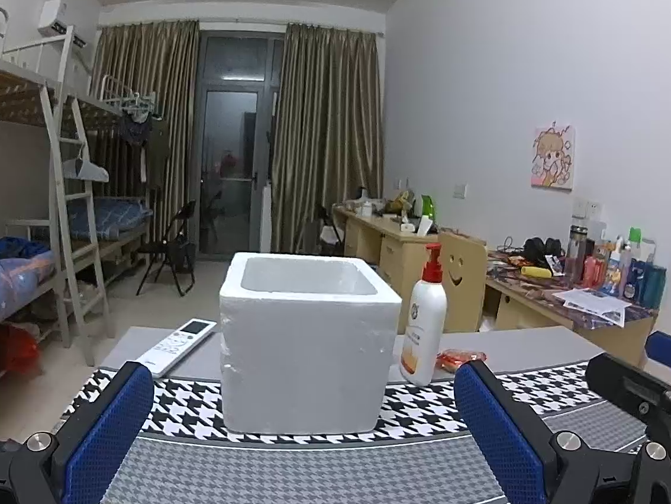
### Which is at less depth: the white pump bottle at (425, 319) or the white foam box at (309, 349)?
The white foam box.

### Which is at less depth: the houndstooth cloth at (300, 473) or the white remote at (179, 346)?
The houndstooth cloth.

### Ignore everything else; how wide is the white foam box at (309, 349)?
Approx. 16.9 centimeters.

